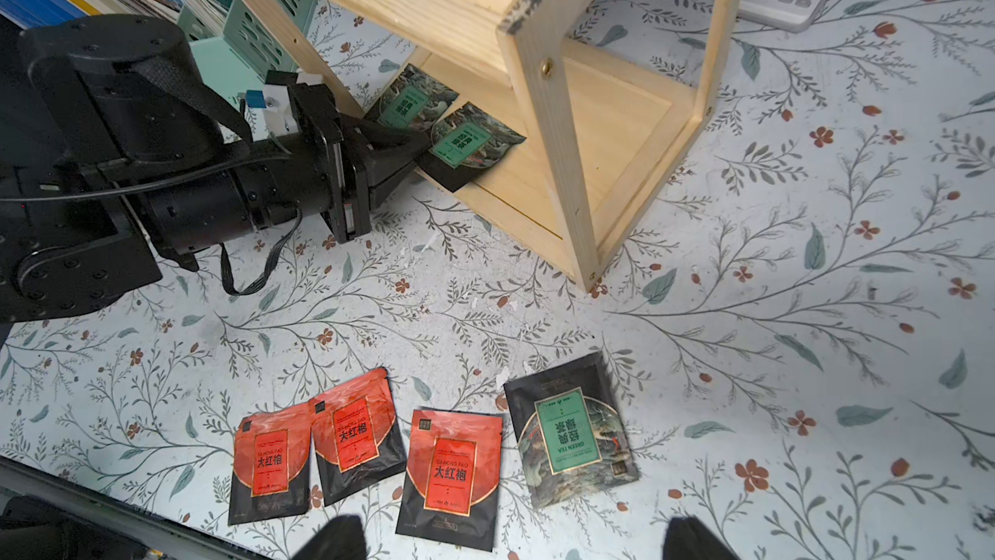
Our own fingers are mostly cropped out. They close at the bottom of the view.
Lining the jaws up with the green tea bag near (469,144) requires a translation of 5 centimeters to the left and 4 centimeters up.
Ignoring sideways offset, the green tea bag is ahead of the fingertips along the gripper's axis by 34 centimeters.
